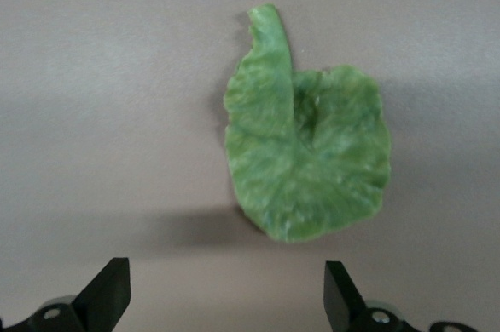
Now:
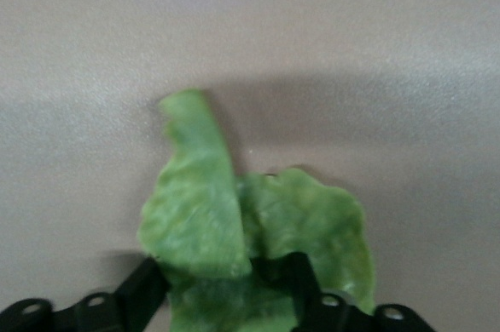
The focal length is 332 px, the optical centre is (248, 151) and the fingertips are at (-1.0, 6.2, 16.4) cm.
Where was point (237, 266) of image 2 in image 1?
[286, 126]
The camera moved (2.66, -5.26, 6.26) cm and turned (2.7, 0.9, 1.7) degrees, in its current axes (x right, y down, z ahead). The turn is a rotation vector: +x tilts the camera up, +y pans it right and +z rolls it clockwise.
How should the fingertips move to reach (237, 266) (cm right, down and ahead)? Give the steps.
In image 1: (286, 126)
Lens distortion: small
With the camera's turn undone = (286, 126) rotated by (-2.7, -0.9, -1.7) degrees = (280, 141)
Shift in y = 141 − 266 = -125 px
Pixels from centre = 141 − 151 = -10 px
Depth = (focal length × move down − pixels from centre × move ahead) ÷ shift = (332 × (-5.26) − (-10) × 6.26) ÷ (-125) = (-1746.32 − (-62.6)) ÷ (-125) = -1683.72 ÷ (-125) = 13.5 cm
Right of the camera = (x − centre x) × depth ÷ focal length = (237 − 248) × 13.5 ÷ 332 = -0.4 cm
Down from the camera = (y − centre y) × depth ÷ focal length = (266 − 151) × 13.5 ÷ 332 = 4.7 cm
Offset = (right, down, depth) − fingertips = (-0.4, 4.7, 13.5) − (-1.0, 6.2, 16.4) = (0.6, -1.5, -2.9) cm
Would closing now pinch that exact spot? maybe
